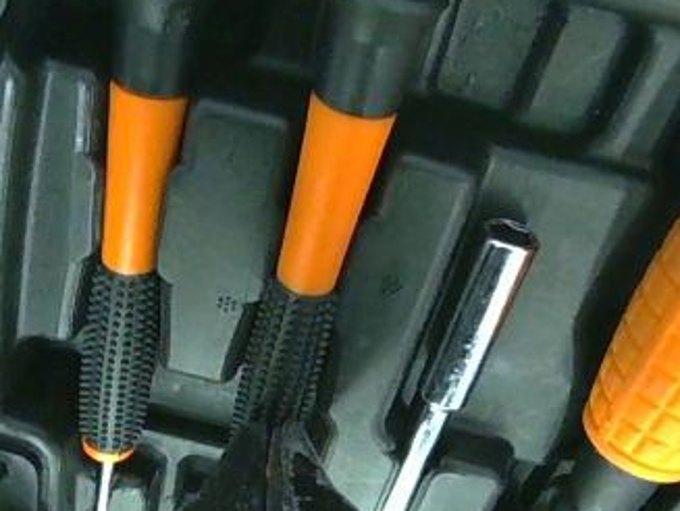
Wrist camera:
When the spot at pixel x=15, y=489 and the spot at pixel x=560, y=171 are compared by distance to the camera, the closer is the spot at pixel x=560, y=171.
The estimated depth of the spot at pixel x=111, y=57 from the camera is 4.6 inches.
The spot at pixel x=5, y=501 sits 6.2 inches from the camera.
